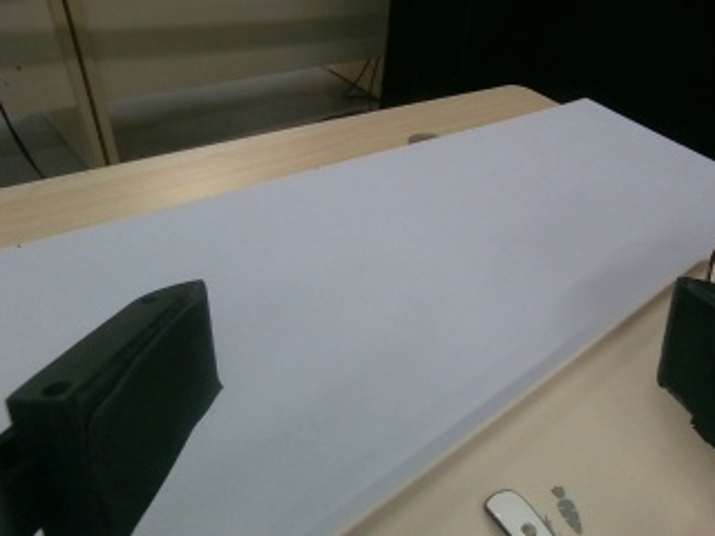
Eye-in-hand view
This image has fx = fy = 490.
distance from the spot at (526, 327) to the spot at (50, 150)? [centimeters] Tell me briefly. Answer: About 166.5 centimeters.
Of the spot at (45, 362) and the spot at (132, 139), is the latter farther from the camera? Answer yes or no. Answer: yes
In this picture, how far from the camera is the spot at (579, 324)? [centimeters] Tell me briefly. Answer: Somewhere near 29.2 centimeters.
